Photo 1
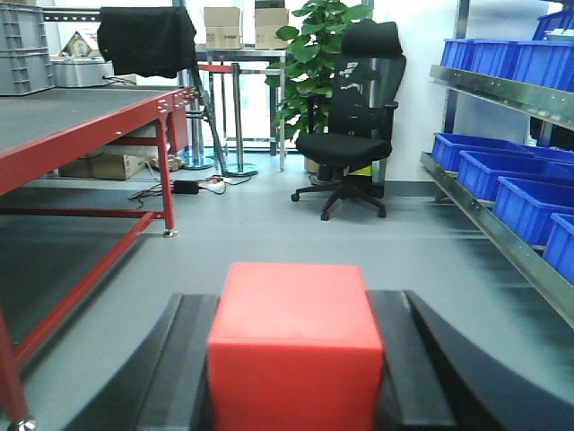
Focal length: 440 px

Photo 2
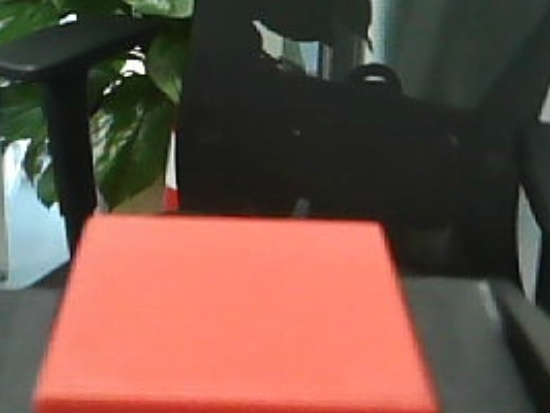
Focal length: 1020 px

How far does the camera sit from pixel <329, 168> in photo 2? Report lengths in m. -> Roughly 1.2 meters.
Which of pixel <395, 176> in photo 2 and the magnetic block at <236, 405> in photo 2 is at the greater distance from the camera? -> Pixel <395, 176> in photo 2 lies farther out.
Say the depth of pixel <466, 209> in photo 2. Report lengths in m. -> Looks like 1.2 meters.
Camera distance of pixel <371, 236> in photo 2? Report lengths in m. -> Pixel <371, 236> in photo 2 sits about 0.1 meters away.
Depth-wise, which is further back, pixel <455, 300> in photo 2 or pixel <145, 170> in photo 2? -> pixel <145, 170> in photo 2
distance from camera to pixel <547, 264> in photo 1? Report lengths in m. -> Roughly 1.4 meters.
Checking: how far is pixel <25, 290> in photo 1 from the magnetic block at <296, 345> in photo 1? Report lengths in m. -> 2.2 meters or so.
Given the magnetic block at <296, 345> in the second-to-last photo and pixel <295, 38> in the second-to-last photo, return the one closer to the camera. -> The magnetic block at <296, 345> in the second-to-last photo sits closer.
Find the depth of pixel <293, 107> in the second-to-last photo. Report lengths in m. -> 3.3 meters from the camera.
